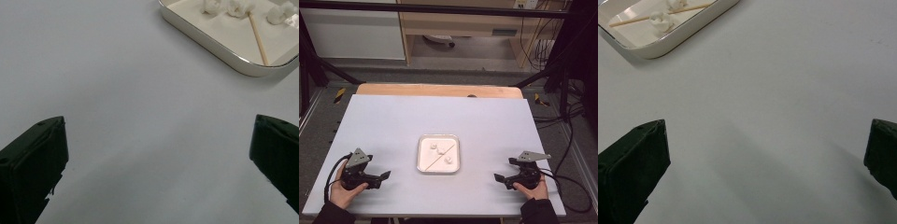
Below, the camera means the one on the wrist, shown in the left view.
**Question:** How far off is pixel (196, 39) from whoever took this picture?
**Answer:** 20.3 centimetres.

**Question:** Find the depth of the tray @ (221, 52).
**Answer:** 18.8 centimetres.

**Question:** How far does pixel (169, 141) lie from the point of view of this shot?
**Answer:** 14.6 centimetres.

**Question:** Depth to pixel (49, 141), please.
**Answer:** 7.3 centimetres.

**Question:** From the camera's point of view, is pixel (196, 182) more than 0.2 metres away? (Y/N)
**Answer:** N.

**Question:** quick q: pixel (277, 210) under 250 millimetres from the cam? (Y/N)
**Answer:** Y.

